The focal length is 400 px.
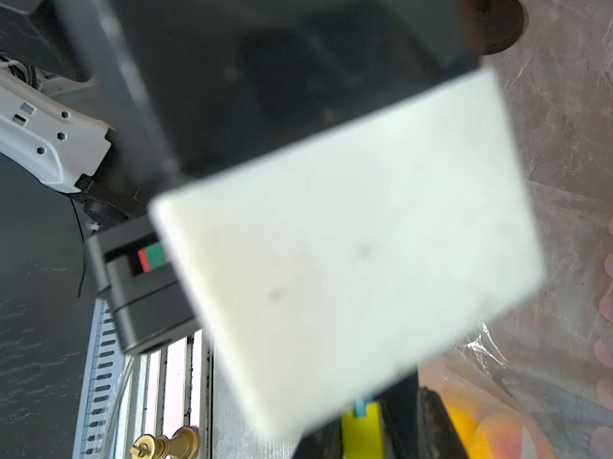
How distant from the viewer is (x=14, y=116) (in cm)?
36.6

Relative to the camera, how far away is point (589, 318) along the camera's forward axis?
36.2 cm

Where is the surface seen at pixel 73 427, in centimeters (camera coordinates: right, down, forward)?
(-23.4, 18.8, 49.3)

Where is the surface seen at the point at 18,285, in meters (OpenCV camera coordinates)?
(-0.348, 0.060, 0.585)

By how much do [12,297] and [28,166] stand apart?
0.835ft

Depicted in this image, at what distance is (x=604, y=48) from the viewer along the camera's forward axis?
0.451m

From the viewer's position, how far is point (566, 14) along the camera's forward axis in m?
0.484

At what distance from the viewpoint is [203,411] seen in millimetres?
457

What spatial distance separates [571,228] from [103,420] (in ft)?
1.736

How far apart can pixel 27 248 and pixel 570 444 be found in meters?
0.661

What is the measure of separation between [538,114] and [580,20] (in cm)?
16.4

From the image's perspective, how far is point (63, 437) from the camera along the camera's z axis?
19.43 inches

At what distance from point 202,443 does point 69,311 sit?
23.0cm

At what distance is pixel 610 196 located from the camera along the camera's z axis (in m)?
0.391

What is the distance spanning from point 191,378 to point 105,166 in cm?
22.1

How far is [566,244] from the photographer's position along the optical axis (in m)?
0.390

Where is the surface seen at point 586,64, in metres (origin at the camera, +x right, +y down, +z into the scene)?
(0.364, -0.199, 0.451)

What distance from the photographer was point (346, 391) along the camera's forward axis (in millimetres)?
38
